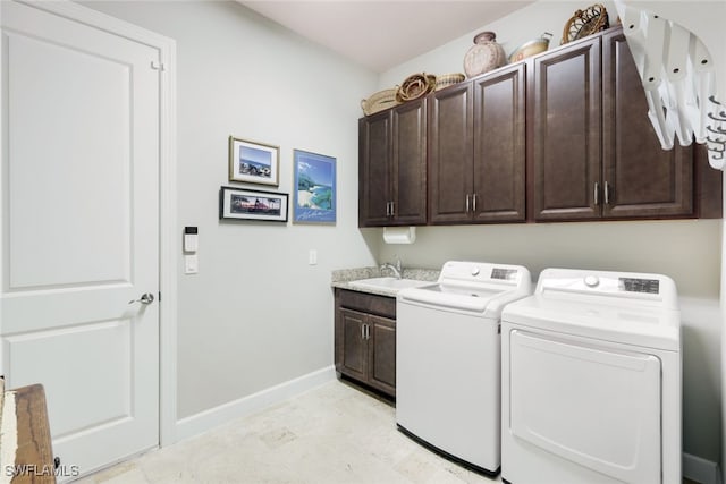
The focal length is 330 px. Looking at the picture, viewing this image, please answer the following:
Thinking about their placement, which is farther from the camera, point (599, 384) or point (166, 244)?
point (166, 244)

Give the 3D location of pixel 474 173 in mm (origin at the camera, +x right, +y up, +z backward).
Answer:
(765, 466, -2283)

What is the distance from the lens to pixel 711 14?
2.59 ft

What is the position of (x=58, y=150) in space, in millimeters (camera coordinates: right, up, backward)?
(-1504, 454, -1646)

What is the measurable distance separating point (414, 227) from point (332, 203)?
0.74 metres

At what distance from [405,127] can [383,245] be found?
1.17 meters

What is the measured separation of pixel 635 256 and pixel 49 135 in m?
3.18

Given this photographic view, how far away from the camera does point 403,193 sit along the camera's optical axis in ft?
8.92

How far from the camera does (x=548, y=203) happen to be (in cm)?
198

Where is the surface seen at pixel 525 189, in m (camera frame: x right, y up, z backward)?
(1.01, 0.32, -2.07)

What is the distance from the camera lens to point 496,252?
255 centimetres

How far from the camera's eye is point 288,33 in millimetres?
2582

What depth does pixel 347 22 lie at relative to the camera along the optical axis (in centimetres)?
248

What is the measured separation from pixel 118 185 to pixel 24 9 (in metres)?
0.86

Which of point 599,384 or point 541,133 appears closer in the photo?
point 599,384

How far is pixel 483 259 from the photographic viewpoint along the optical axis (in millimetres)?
2613

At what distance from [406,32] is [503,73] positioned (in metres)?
0.92

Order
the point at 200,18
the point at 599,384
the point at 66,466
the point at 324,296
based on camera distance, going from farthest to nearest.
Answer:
the point at 324,296 → the point at 200,18 → the point at 66,466 → the point at 599,384

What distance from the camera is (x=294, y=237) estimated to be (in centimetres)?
265

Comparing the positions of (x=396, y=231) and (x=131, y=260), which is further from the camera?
(x=396, y=231)

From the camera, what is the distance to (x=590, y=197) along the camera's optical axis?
6.01 feet

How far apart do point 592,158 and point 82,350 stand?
2.90 m

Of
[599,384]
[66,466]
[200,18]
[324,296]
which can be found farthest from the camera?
[324,296]
